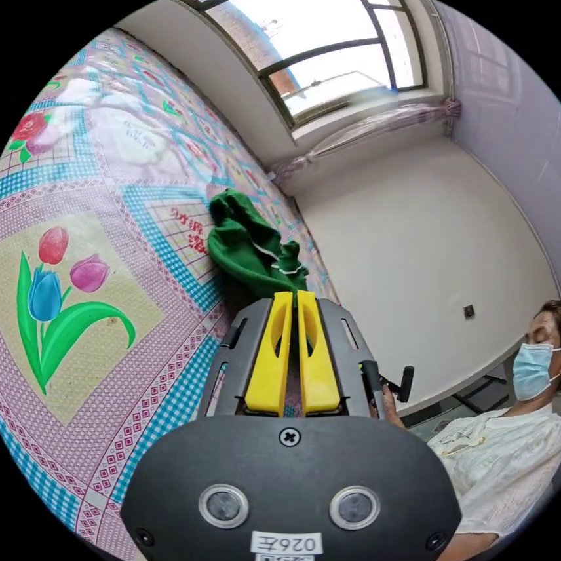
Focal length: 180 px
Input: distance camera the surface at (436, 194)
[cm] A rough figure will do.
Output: I'd say 127 cm.
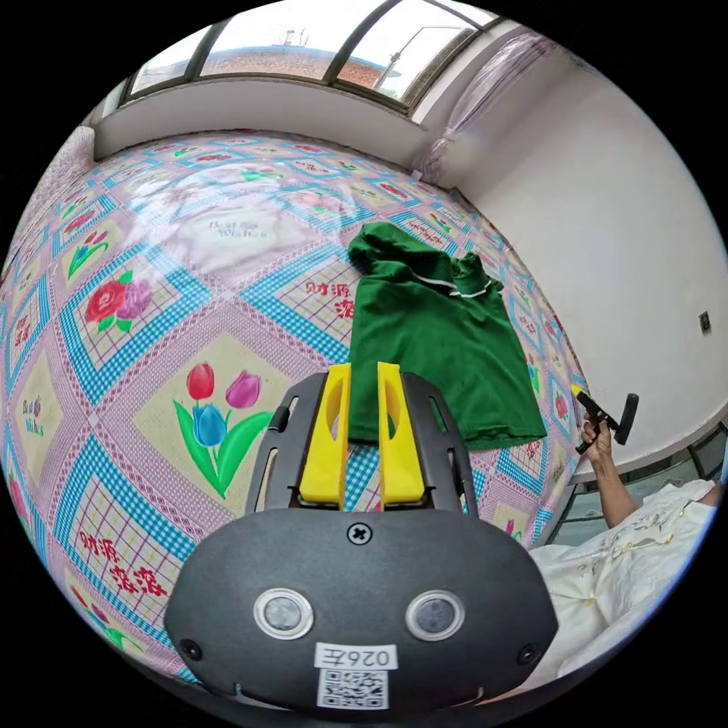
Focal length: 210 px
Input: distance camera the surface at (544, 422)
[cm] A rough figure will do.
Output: I'd say 48 cm.
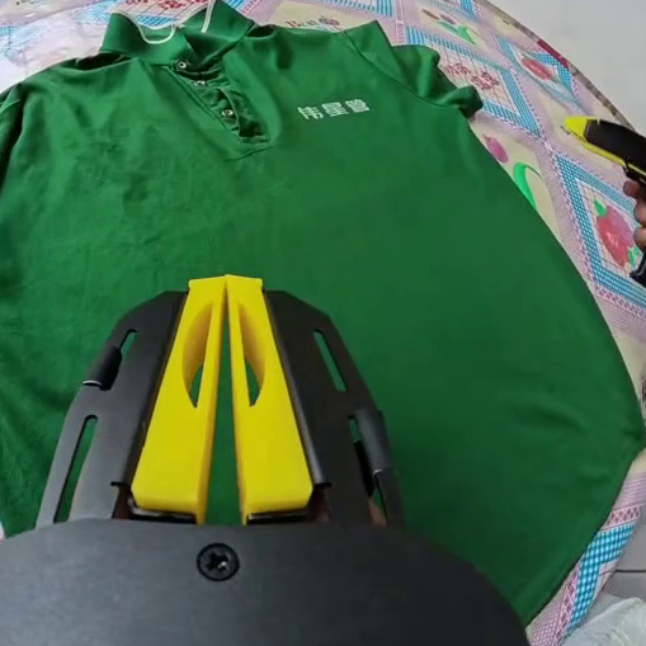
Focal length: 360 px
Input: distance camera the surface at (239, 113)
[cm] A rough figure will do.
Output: I'd say 32 cm.
